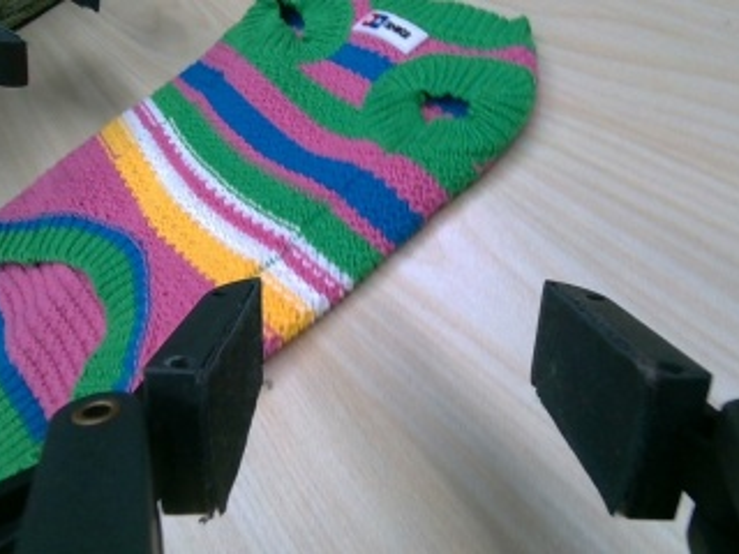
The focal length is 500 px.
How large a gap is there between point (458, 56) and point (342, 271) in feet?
0.354

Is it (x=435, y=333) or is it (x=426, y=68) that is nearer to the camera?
(x=435, y=333)

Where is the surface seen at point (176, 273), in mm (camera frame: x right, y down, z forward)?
(-73, -1, 187)

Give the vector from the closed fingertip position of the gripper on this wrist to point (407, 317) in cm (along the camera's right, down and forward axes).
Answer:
(0.8, 0.7, 5.5)

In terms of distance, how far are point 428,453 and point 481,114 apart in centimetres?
12.1

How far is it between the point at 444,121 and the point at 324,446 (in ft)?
0.414

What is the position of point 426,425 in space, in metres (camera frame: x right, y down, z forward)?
(0.017, 0.044, 0.149)

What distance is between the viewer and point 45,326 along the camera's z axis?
19.2cm

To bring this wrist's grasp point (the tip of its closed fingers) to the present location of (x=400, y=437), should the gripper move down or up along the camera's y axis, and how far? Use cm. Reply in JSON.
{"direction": "down", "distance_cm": 4.1}

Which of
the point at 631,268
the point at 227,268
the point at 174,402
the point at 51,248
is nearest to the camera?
the point at 174,402

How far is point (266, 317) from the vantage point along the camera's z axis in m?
0.167

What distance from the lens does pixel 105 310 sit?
19.0cm

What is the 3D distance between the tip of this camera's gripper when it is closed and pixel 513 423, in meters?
0.060

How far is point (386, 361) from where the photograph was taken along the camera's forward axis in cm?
16.2

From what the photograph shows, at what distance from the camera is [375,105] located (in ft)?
0.677

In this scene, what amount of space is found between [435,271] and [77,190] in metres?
0.165

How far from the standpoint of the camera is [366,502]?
143 millimetres

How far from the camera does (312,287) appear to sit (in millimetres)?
171

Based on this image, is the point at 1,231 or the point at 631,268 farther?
the point at 1,231

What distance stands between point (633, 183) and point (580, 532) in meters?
0.113

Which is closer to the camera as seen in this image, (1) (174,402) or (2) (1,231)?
(1) (174,402)

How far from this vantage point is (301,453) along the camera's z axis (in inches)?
6.04

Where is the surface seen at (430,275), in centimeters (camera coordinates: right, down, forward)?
(2.1, 0.0, 17.3)

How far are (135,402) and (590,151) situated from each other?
0.570 feet

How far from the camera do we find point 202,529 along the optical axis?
5.86 inches

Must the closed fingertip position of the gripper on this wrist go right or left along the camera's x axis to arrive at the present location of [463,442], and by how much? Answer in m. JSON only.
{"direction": "right", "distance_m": 0.022}

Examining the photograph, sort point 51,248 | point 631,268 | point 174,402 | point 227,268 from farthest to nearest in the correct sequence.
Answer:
point 51,248 → point 227,268 → point 631,268 → point 174,402
